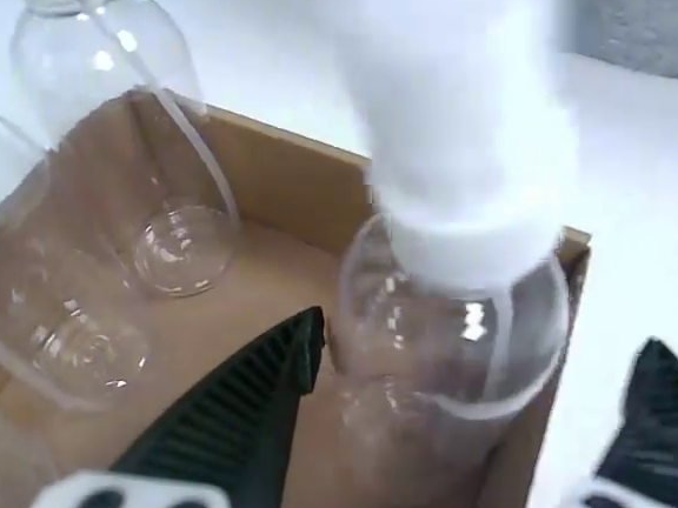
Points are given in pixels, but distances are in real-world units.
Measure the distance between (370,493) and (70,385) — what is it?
10.0 centimetres

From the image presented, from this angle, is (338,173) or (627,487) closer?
(627,487)

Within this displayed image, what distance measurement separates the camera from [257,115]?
0.806 feet

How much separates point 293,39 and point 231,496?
247 mm

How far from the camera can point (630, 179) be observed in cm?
21.7

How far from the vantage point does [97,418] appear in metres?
0.169

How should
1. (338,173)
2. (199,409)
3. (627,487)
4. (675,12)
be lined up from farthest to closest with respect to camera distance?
(675,12) > (338,173) > (199,409) > (627,487)

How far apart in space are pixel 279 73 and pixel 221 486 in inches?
8.59

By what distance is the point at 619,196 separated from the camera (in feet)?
0.693

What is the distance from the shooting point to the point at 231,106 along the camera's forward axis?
0.818ft

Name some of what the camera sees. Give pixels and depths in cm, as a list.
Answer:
- box (293, 178): 17.5 cm

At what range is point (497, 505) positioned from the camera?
12.6 centimetres

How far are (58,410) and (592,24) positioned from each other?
0.269m

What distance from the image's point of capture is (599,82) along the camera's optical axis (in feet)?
0.825

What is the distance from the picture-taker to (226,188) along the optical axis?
197 mm

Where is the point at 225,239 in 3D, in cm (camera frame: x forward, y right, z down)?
(20.5, -4.3, -0.6)

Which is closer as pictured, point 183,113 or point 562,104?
point 183,113

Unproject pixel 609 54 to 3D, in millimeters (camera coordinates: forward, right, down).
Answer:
(253, 131, -97)
